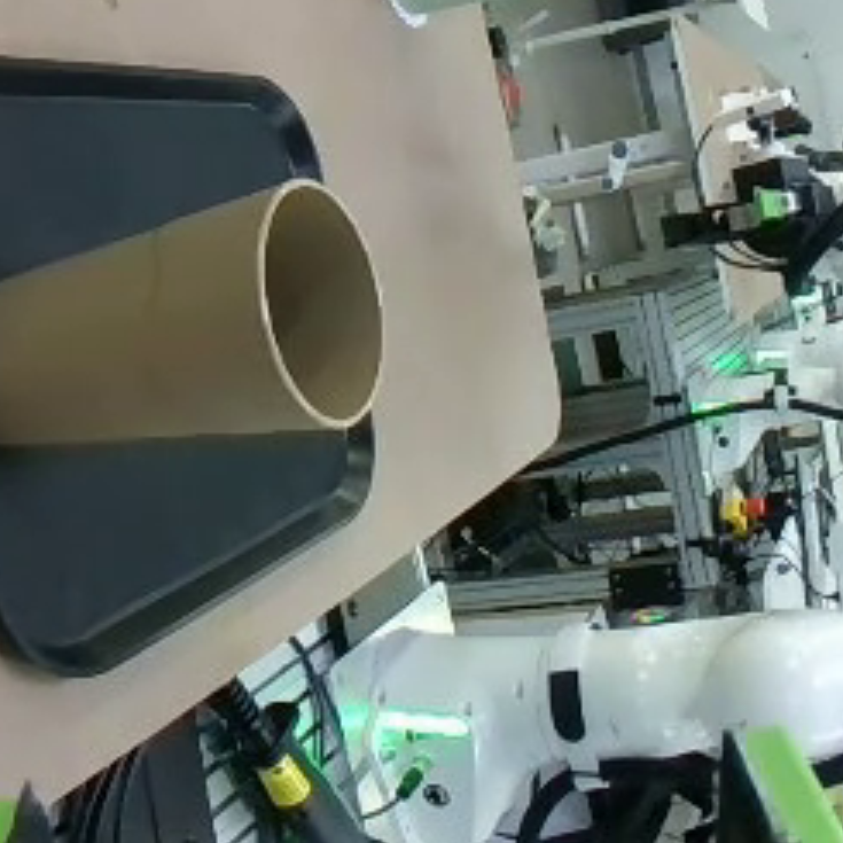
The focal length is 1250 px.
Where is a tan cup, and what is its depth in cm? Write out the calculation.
Position in the image: (163, 318)
Edge pixels: (152, 227), (171, 440)
Size in the image = sqrt((171 - 152)^2 + (440 - 227)^2) = 214 px
Physical size ≈ 7.5 cm
Depth = focal length * physical size / size in the image = 1250 * 7.5 / 214 = 43.8 cm
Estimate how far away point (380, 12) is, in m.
0.858
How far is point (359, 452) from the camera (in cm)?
73.7
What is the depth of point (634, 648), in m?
0.983
